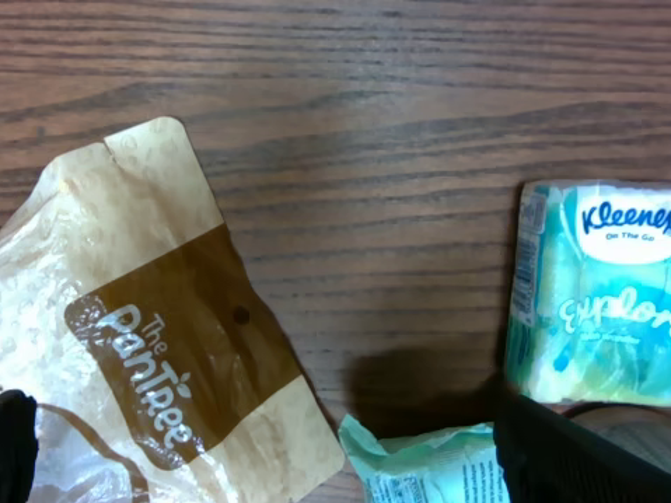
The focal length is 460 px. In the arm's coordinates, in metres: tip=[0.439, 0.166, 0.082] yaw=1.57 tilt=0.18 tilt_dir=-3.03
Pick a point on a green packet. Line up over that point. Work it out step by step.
Green packet: pixel (433, 468)
Spot straight below the gripper: (284, 283)
Error right in the image ≈ 0.053 m
Error up in the image ≈ -0.054 m
Image right, in the arm's axes = (cos(yaw), sin(yaw)) = (cos(1.57), sin(1.57)) = (0.001, 1.000)
Image up, in the arm's axes = (-sin(yaw), cos(yaw)) = (-1.000, 0.001)
Move = error right × image right + error up × image up = 0.053 × (0.001, 1.000) + (-0.054) × (-1.000, 0.001) = (0.054, 0.053) m
Goal = tip + move = (0.439, 0.166) + (0.054, 0.053) = (0.493, 0.219) m
Length of the move = √(0.054² + 0.053²) = 0.076 m
Lined up before moving (within 0.02 m)? 0.076 ≥ 0.02, so no
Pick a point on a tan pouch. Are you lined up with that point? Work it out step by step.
Tan pouch: pixel (104, 314)
Spot straight below the gripper: (284, 283)
Error right in the image ≈ -0.057 m
Error up in the image ≈ 0.000 m
Image right, in the arm's axes = (cos(yaw), sin(yaw)) = (cos(1.57), sin(1.57)) = (0.001, 1.000)
Image up, in the arm's axes = (-sin(yaw), cos(yaw)) = (-1.000, 0.001)
Move = error right × image right + error up × image up = -0.057 × (0.001, 1.000) + 0.000 × (-1.000, 0.001) = (0.000, -0.057) m
Goal = tip + move = (0.439, 0.166) + (0.000, -0.057) = (0.439, 0.109) m
Length of the move = √(0.000² + (-0.057)²) = 0.057 m
Lined up (within 0.02 m)? 0.057 ≥ 0.02, so no
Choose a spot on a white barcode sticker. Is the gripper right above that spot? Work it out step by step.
White barcode sticker: pixel (527, 240)
Spot straight below the gripper: (284, 283)
Error right in the image ≈ 0.085 m
Error up in the image ≈ 0.022 m
Image right, in the arm's axes = (cos(yaw), sin(yaw)) = (cos(1.57), sin(1.57)) = (0.001, 1.000)
Image up, in the arm's axes = (-sin(yaw), cos(yaw)) = (-1.000, 0.001)
Move = error right × image right + error up × image up = 0.085 × (0.001, 1.000) + 0.022 × (-1.000, 0.001) = (-0.022, 0.085) m
Goal = tip + move = (0.439, 0.166) + (-0.022, 0.085) = (0.417, 0.251) m
Length of the move = √((-0.022)² + 0.085²) = 0.088 m
Lined up (within 0.02 m)? 0.088 ≥ 0.02, so no
